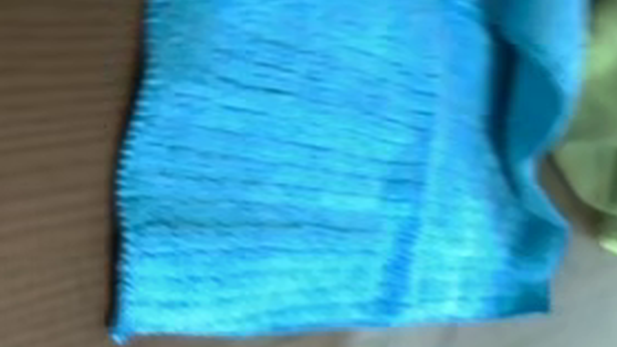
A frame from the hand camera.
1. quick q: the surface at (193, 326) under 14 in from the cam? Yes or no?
Yes
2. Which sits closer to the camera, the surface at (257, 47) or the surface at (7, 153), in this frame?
The surface at (7, 153) is the nearer one.
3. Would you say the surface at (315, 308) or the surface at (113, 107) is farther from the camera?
The surface at (315, 308) sits farther back.
